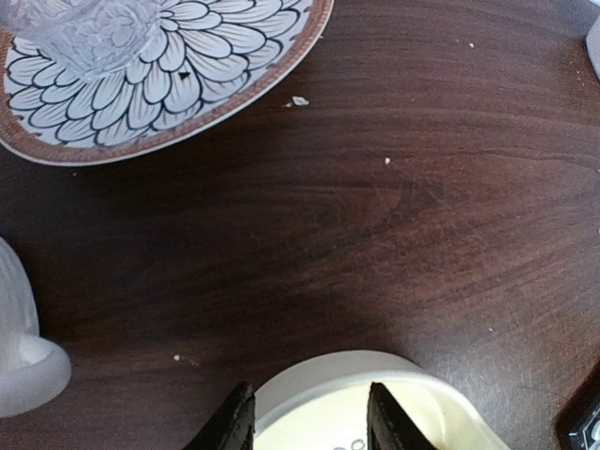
Question: Estimate how much forward motion is left before the fingertips draw level with the petal-patterned plate at [246, 74]. I need it in cm. Leave out the unit.
Answer: 8.5

Question: What's the lateral misalignment of the petal-patterned plate at [246, 74] relative to the jaws? I need it in cm. Leave out the unit. Count left as positive.
Answer: 3.1

